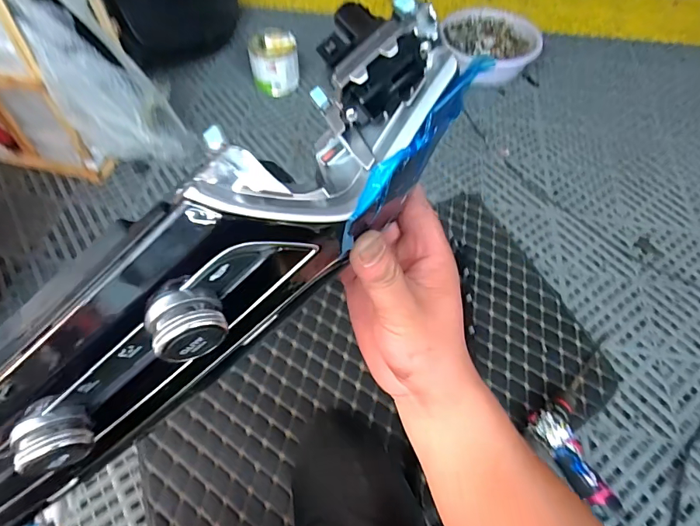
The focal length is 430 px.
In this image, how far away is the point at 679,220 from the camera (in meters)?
1.30

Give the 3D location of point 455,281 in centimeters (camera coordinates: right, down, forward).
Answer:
(6.7, 1.2, 27.9)

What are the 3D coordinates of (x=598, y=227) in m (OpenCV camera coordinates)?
(0.729, -0.105, 1.287)

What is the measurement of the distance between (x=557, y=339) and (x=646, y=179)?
720mm

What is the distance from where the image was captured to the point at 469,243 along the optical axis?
120.1 cm

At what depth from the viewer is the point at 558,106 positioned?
5.182 feet

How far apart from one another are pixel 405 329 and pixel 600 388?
3.058ft

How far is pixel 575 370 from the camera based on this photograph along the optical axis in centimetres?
100.5

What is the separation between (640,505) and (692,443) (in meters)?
0.20

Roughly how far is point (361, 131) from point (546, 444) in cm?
84.8

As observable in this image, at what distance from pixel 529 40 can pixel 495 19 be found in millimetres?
174

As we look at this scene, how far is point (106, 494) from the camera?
0.85 meters

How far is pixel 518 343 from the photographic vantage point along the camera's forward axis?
1043 millimetres

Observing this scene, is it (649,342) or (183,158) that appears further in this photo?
(183,158)

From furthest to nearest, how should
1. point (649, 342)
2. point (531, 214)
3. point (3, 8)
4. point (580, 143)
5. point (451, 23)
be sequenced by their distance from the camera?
point (451, 23)
point (580, 143)
point (531, 214)
point (649, 342)
point (3, 8)

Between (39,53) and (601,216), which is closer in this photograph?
(39,53)

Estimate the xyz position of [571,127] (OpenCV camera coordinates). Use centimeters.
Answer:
(76.6, -46.8, 150.9)

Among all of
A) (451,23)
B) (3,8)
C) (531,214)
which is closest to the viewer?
(3,8)

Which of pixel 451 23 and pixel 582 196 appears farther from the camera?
pixel 451 23

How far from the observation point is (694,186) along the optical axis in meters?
1.38

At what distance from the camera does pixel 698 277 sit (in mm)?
1184

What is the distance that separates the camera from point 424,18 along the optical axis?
19.8cm

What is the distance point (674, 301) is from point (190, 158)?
1444mm
